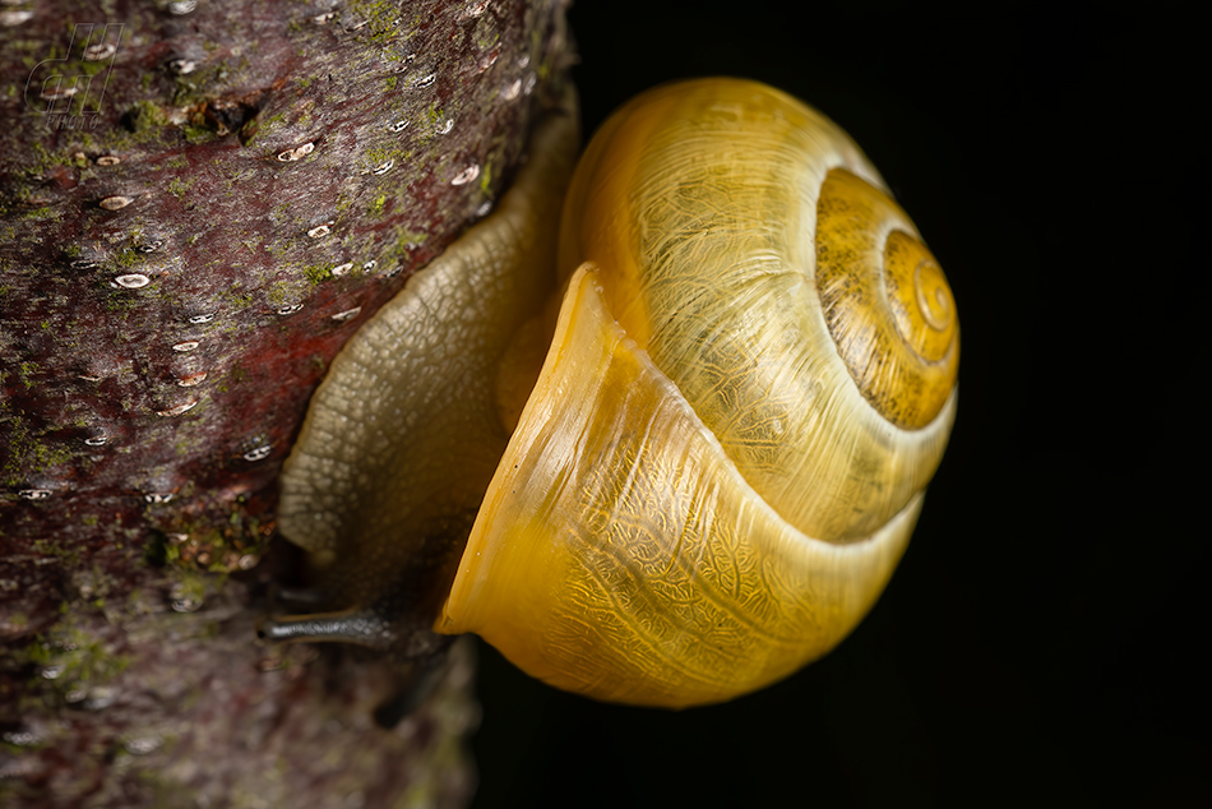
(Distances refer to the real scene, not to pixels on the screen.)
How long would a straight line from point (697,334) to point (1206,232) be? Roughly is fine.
3 cm
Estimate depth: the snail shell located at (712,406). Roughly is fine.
4 cm
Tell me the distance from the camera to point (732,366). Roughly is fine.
4 cm
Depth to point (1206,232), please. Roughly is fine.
5 cm
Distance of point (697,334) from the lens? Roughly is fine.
4 cm
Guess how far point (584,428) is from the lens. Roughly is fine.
4 cm
